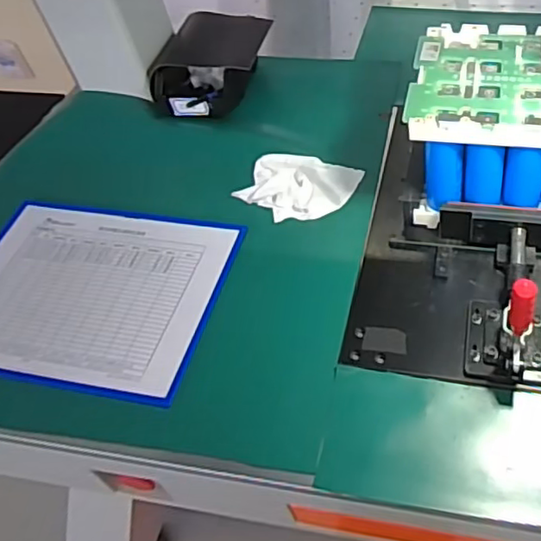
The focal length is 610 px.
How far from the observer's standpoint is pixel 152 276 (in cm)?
73.5

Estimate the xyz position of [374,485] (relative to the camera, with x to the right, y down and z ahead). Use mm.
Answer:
(97, 185, 579)

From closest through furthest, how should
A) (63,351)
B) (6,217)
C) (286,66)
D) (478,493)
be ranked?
(478,493)
(63,351)
(6,217)
(286,66)

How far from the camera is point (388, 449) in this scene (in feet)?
1.91

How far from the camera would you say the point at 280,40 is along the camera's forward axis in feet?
5.21

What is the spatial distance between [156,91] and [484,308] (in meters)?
0.54

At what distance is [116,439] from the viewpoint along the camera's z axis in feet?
2.11

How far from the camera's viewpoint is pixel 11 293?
0.76 metres

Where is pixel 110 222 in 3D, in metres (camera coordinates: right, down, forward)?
(-0.194, -0.067, 0.807)

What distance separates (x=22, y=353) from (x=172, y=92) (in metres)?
0.41

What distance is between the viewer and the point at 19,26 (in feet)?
3.99

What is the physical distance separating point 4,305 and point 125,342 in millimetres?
159

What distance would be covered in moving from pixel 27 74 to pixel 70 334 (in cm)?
75.5

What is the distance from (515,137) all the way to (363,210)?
0.761 ft

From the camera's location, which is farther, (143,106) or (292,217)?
(143,106)

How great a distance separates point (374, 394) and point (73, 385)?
295mm

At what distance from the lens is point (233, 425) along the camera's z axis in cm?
62.3

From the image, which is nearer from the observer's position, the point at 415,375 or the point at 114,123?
the point at 415,375

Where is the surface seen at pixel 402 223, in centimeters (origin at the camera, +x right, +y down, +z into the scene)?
(15.4, -5.5, 69.9)

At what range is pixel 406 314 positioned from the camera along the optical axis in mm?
637

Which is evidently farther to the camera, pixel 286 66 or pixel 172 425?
pixel 286 66

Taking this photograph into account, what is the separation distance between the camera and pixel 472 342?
596mm

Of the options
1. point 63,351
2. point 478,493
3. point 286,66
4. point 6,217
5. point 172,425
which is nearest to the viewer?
point 478,493
